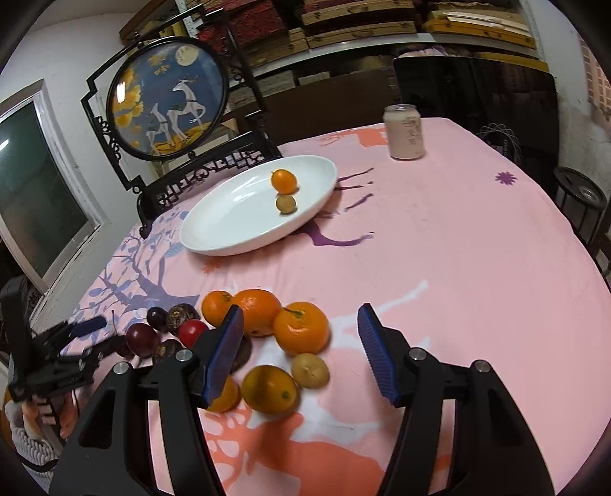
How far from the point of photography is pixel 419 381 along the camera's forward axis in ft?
0.198

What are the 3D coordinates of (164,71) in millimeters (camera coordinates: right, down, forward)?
(-305, -393, 340)

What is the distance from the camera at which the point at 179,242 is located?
367 mm

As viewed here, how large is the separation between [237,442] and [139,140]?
1.944 feet

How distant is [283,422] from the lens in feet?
0.429

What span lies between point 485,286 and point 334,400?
148mm

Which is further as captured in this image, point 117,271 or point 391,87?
point 391,87

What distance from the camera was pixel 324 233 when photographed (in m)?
0.270

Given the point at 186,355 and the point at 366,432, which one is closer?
the point at 186,355

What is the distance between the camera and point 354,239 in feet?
0.809

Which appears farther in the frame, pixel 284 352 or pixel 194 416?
pixel 284 352

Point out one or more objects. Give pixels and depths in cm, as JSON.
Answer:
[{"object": "pink patterned cloth", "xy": [458, 248], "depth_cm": 18.7}, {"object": "small brown fruit", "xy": [285, 204], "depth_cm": 30.7}, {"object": "yellow-brown fruit", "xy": [309, 370], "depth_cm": 13.8}, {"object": "small orange fruit", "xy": [284, 180], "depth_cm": 34.2}, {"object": "white plate", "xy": [229, 229], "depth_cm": 34.2}, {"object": "pale drink can", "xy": [404, 131], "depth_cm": 31.5}]

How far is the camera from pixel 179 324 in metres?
0.207

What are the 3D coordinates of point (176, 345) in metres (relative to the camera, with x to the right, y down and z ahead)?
(-0.121, 0.094, 0.190)

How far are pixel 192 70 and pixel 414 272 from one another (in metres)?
0.563

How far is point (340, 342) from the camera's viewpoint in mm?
167

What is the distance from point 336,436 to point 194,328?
14.9cm

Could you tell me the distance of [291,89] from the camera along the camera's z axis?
0.974 meters
